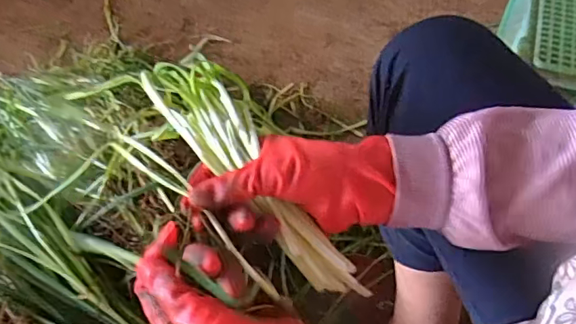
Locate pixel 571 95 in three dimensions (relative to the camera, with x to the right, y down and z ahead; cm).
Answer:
(35.2, -8.3, 63.3)

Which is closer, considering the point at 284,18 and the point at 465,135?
the point at 465,135

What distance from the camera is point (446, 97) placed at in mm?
420

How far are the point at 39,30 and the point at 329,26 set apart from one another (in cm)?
64.8

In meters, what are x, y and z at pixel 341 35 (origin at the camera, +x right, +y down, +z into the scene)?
(0.116, -0.272, 1.097)

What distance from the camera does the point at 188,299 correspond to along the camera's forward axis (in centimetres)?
30.7

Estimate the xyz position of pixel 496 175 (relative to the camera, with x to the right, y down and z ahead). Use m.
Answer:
(0.138, 0.009, 0.338)

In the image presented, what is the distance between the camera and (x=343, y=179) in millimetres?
333

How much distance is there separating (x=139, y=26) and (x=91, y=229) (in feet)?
2.151

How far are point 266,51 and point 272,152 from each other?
752 mm

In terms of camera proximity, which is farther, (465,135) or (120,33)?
(120,33)

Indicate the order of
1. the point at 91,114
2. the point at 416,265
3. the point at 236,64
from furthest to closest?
1. the point at 236,64
2. the point at 91,114
3. the point at 416,265

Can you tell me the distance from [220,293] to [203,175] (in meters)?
0.095

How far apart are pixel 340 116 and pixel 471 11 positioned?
446 millimetres

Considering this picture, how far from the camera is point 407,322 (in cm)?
58.3

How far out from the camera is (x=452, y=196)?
34.0 centimetres

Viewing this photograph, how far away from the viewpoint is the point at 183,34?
111.8 cm

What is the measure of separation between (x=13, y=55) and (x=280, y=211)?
99.2cm

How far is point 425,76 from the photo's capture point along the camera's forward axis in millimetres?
413

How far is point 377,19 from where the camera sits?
112.4 cm

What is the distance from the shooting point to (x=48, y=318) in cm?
51.5

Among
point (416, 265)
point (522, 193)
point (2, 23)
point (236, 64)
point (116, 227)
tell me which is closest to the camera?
point (522, 193)

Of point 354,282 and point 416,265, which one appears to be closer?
point 354,282
